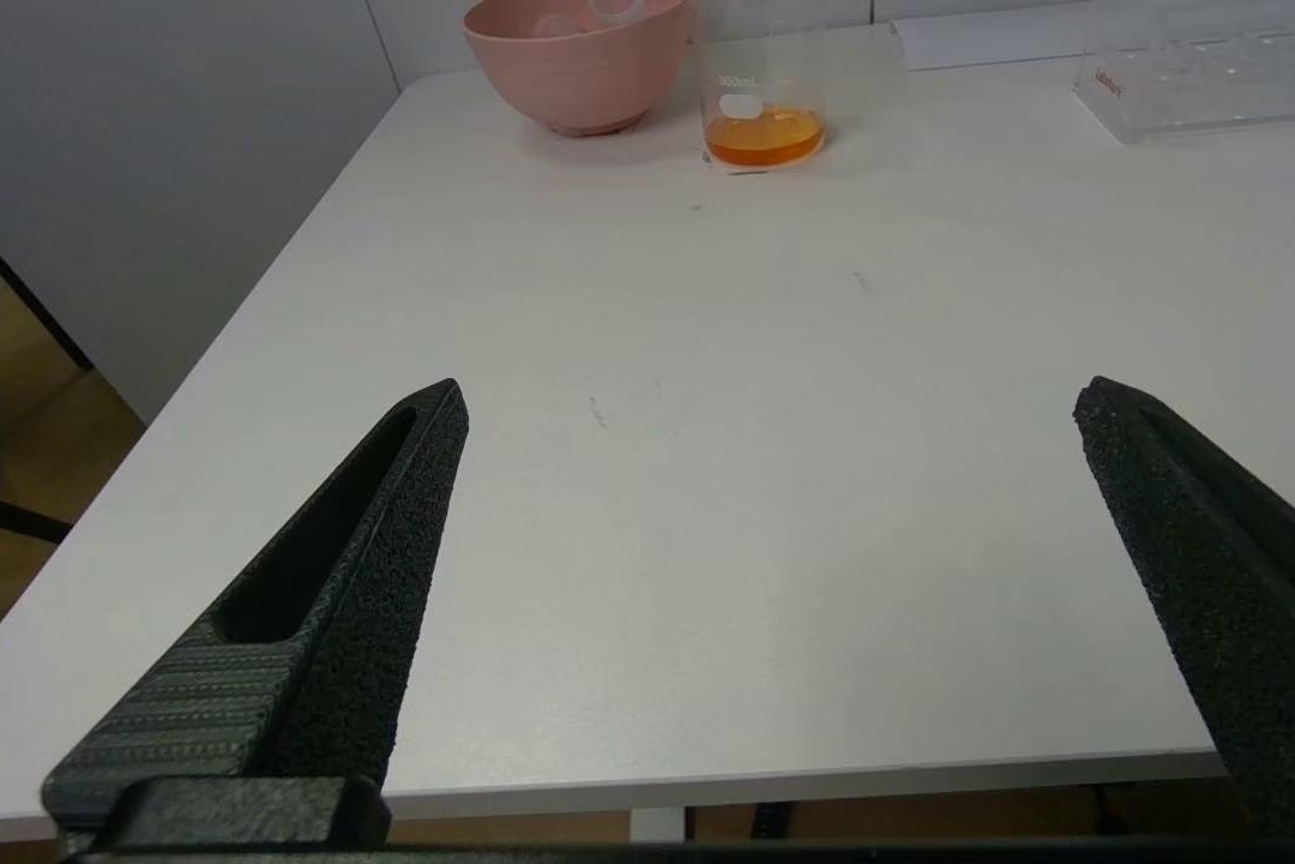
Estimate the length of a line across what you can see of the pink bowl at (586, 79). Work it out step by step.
True size ≈ 12.2 cm
Edges: (482, 68), (679, 68)
Size in the image = 679 − 482 = 197 px
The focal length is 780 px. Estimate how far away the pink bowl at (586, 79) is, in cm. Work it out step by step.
Distance = focal length × true size / size in the image = 780 × 12.2 / 197 = 48.3 cm
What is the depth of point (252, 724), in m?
0.065
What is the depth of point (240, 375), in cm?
36.1
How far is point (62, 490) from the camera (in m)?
1.508
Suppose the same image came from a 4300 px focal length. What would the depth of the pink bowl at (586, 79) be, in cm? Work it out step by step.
Distance = focal length × true size / size in the image = 4300 × 12.2 / 197 = 266.3 cm
